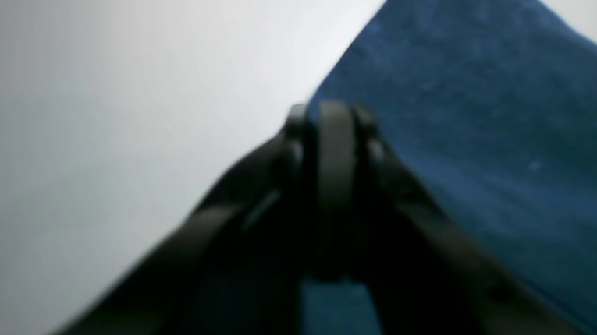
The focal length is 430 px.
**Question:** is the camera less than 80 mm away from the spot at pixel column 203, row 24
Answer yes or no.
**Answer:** no

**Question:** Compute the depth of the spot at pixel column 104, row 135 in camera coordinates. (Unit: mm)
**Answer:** Somewhere near 145 mm.

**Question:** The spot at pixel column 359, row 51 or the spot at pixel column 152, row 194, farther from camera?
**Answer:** The more distant is the spot at pixel column 359, row 51.

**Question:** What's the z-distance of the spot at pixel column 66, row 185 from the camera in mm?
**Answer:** 140 mm.

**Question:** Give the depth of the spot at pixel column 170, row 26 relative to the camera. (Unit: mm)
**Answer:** 156 mm from the camera.

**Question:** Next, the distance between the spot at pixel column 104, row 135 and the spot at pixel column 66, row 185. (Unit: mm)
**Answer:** approx 20 mm

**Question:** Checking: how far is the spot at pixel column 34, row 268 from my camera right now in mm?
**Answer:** It's 134 mm away.

